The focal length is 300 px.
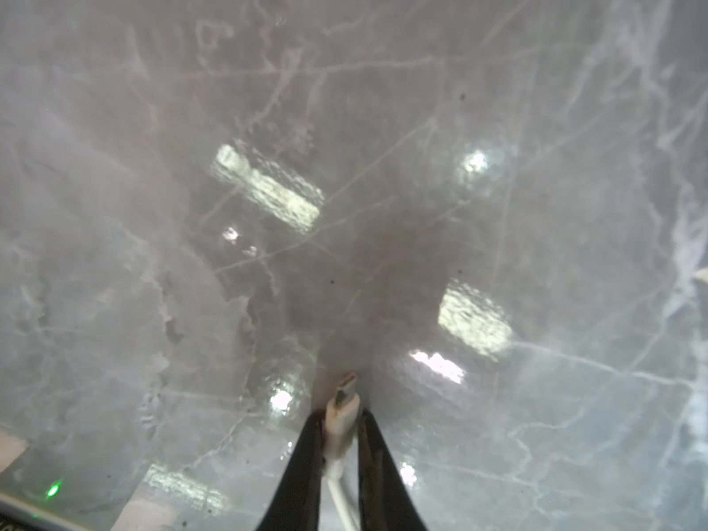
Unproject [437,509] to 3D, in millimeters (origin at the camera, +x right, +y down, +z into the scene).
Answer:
(30, 82, 109)

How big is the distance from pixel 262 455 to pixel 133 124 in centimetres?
10.0

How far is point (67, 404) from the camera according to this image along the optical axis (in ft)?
0.315

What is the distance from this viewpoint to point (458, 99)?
62 mm

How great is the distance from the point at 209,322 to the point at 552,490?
0.123 meters

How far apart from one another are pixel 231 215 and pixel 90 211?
36mm

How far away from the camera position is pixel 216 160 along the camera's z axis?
0.067 meters

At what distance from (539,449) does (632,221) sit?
0.228 feet

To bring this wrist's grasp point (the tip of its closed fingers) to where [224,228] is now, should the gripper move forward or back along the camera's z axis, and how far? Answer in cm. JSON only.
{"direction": "back", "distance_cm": 2.3}

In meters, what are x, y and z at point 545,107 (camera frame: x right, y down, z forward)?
(0.039, -0.031, 0.063)

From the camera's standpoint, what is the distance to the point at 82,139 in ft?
0.217

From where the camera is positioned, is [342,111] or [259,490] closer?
[342,111]

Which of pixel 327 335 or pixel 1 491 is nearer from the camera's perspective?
pixel 327 335

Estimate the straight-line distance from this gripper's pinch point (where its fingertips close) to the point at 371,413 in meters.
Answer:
0.012

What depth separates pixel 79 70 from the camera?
0.061m

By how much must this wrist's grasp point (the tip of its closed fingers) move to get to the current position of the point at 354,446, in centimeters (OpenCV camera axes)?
(0.4, 0.6, 0.2)

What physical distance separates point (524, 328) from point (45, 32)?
128 mm

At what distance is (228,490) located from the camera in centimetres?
10.9

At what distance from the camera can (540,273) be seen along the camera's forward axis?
0.250 feet

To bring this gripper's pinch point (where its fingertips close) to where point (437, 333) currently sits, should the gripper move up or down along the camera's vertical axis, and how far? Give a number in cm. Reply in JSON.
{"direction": "up", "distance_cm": 3.2}

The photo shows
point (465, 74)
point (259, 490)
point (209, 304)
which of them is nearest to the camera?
point (465, 74)

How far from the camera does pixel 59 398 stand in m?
0.095

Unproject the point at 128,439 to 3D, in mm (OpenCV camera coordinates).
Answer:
(-79, 57, 101)

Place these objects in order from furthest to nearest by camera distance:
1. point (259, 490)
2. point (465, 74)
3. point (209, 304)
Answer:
point (259, 490) → point (209, 304) → point (465, 74)

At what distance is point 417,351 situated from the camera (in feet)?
0.279

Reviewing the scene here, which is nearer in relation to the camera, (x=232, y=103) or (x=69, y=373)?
(x=232, y=103)

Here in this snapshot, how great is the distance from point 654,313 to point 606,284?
0.016 meters
